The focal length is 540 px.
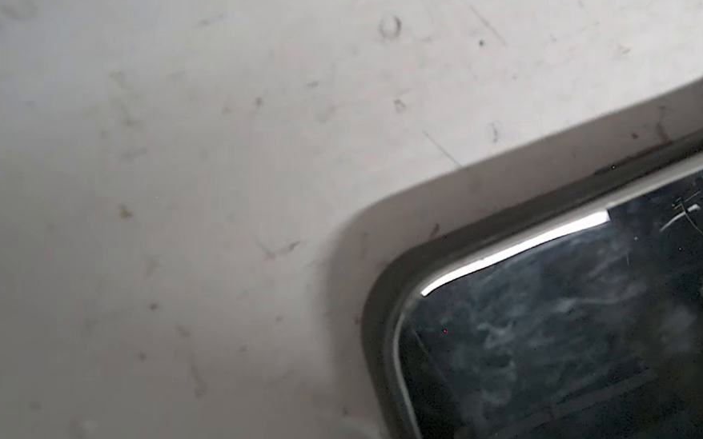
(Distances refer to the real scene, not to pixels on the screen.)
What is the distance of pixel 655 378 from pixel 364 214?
6.0cm

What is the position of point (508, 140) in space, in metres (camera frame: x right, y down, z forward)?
(0.028, -0.013, 0.091)

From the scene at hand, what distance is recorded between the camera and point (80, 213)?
0.082m

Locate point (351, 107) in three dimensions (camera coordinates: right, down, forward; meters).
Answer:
(0.001, -0.016, 0.085)

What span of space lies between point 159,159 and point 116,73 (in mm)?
12

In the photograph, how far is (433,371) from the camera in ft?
0.275

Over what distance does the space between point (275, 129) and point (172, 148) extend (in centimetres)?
1.4

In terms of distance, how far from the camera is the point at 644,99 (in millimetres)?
94

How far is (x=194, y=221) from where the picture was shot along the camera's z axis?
0.278ft

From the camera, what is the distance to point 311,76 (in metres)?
0.083

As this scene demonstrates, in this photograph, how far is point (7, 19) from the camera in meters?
0.076

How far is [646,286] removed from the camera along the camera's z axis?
87mm

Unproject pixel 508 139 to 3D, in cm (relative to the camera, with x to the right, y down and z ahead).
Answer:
(2.8, -1.3, 9.1)

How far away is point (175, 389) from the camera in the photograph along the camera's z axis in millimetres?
89

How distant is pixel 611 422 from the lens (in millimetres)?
92

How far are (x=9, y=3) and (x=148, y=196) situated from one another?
0.027 m

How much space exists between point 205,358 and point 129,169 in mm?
29
